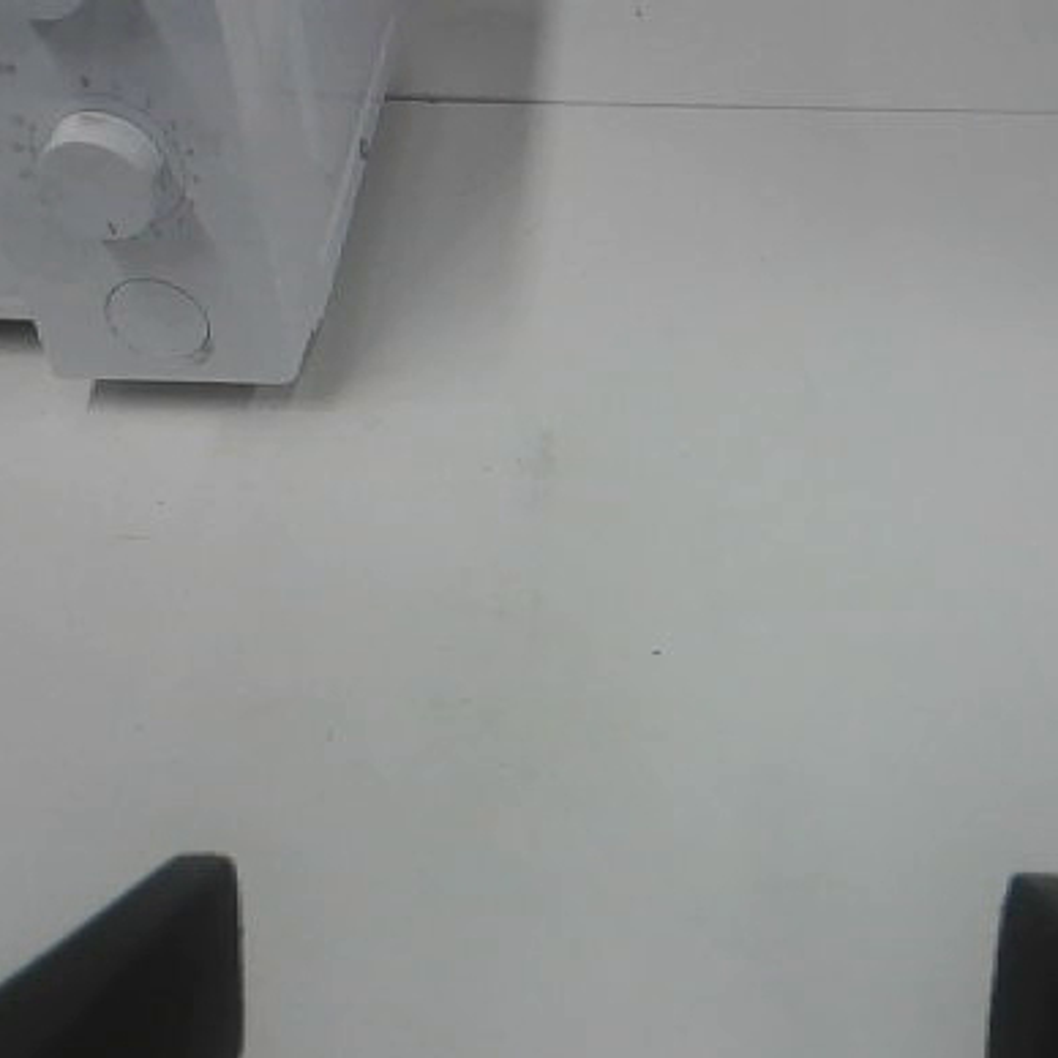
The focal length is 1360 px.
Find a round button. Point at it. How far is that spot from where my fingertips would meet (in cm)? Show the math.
Where the fingertips would meet: pixel (633, 960), depth ≈ 12.0 cm
Round button: pixel (104, 184), depth ≈ 43.2 cm
Forward = object depth - fingertip depth = 43.2 - 12.0 = 31.2 cm
Right of the fingertips ≈ -16.5 cm
Down from the fingertips ≈ -16.4 cm
Total distance = sqrt(forward^2 + right^2 + down^2) = sqrt(31.2^2 + (-16.5)^2 + (-16.4)^2) = 38.9 cm
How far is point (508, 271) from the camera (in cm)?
58.4
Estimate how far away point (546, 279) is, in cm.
58.0
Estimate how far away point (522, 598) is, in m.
0.465
